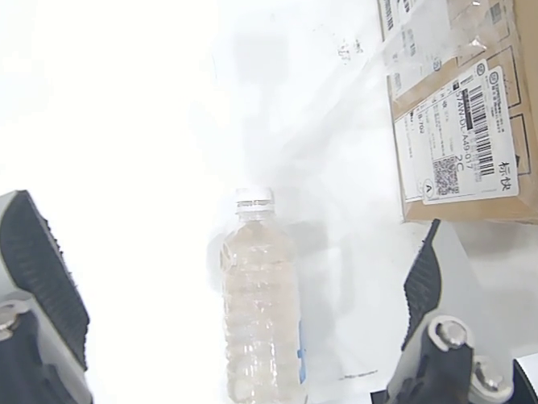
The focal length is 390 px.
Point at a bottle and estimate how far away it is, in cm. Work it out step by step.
Position in the image: (259, 272)
Edges: (224, 309), (298, 303)
Span in pixels = √((298 - 224)² + (309 - 303)²) = 74 px
True span ≈ 5.8 cm
Distance = focal length × true span / span in pixels = 390 × 5.8 / 74 = 30.6 cm
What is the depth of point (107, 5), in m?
0.35
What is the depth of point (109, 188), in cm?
34.2
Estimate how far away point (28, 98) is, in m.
0.34
